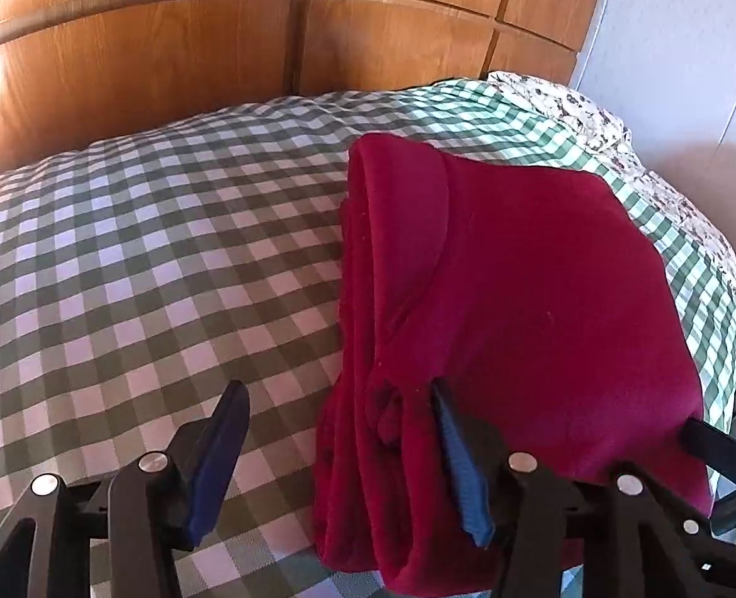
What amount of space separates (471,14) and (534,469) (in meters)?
0.642

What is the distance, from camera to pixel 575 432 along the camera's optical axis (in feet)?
0.384

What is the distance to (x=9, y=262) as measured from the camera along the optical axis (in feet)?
0.540

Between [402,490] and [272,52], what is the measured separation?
17.93 inches

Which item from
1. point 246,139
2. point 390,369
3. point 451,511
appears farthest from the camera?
point 246,139

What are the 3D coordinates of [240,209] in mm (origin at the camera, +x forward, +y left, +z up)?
(242, 83, 59)

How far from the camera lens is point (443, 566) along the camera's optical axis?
0.082 metres

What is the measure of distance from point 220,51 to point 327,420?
40.2cm

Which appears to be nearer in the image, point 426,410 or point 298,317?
point 426,410

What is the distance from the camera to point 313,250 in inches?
9.03

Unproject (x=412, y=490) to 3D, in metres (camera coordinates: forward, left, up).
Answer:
(0.094, -0.013, -0.051)

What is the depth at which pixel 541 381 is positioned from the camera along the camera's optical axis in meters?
0.128

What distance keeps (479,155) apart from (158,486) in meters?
0.416

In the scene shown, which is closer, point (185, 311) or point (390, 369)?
point (390, 369)

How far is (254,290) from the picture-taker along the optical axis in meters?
0.199

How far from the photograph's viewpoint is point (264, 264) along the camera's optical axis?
213mm

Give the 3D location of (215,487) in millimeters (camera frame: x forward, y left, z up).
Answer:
(79, 35, -45)

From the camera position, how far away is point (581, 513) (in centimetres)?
6.5

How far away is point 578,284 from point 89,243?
26.8 centimetres

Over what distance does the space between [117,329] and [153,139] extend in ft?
0.702

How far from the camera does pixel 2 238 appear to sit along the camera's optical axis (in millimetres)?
174

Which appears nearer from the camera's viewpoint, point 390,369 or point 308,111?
point 390,369

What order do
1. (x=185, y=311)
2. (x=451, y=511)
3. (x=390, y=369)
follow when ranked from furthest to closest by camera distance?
1. (x=185, y=311)
2. (x=390, y=369)
3. (x=451, y=511)
